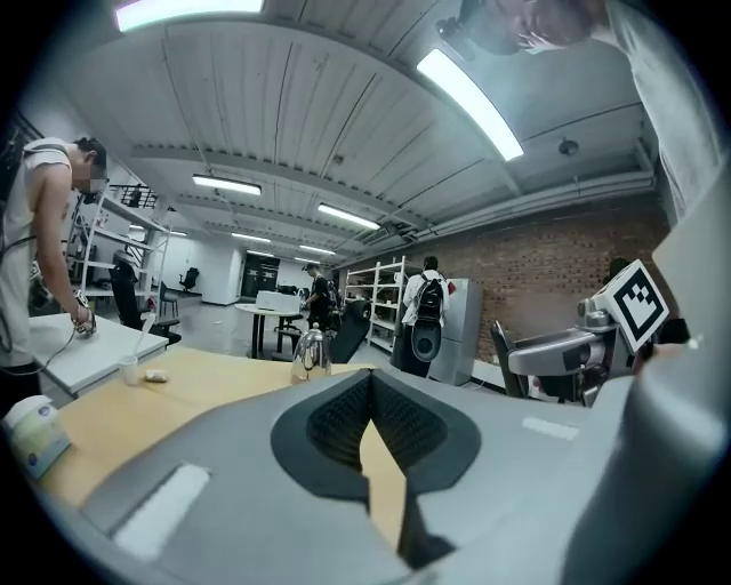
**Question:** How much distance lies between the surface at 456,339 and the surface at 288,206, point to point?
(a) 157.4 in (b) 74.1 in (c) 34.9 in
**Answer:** (a) 157.4 in

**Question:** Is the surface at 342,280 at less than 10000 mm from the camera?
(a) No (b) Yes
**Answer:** (b) Yes

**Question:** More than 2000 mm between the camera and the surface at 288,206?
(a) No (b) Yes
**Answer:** (b) Yes

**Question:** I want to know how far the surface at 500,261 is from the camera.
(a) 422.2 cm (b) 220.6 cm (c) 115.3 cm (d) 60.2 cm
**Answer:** (b) 220.6 cm

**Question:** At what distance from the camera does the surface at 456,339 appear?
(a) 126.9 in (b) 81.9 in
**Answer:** (b) 81.9 in

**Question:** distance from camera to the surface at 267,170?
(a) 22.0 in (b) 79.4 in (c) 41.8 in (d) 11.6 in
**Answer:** (b) 79.4 in

